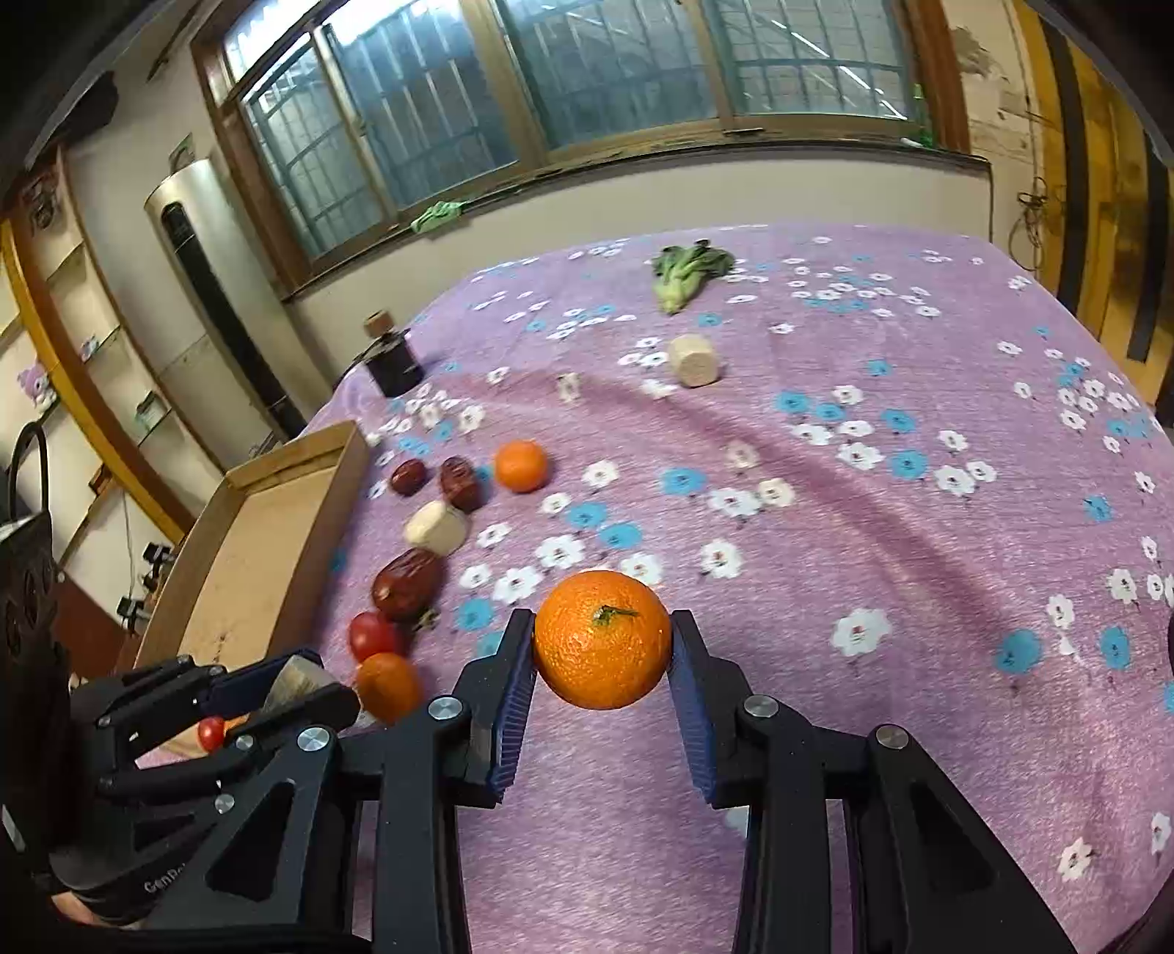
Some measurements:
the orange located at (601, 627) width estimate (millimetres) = 34
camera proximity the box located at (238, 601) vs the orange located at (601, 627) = orange
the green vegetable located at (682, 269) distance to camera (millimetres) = 419
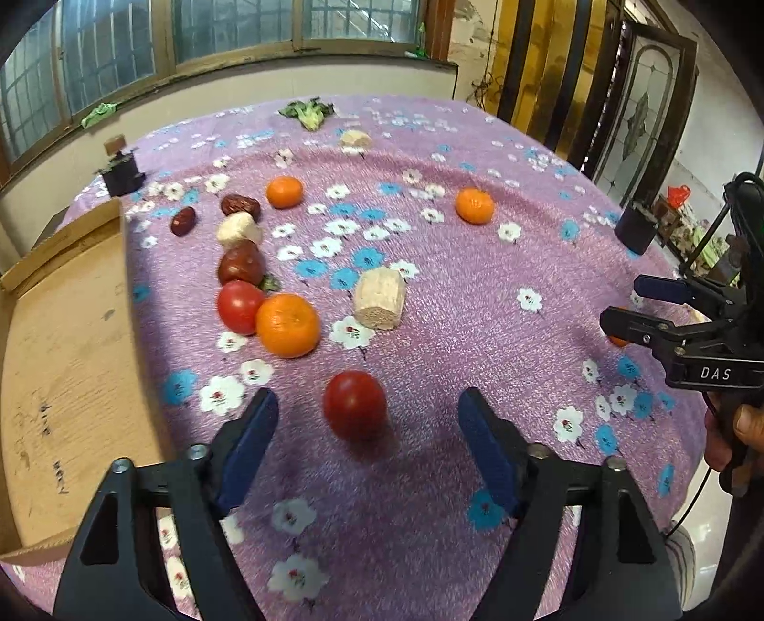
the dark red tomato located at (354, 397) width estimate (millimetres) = 27
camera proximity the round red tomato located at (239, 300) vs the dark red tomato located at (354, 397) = dark red tomato
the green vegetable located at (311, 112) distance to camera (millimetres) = 405
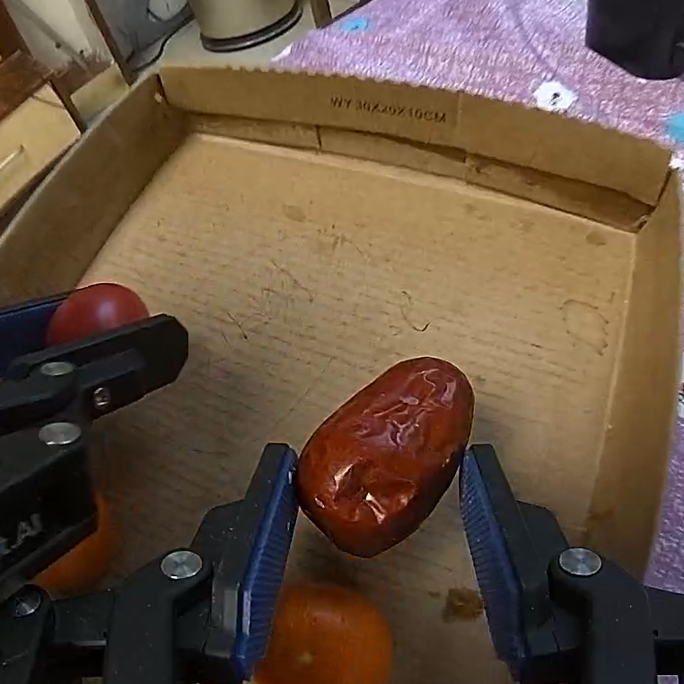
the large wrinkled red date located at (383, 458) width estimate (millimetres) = 29
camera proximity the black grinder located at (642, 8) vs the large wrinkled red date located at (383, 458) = large wrinkled red date
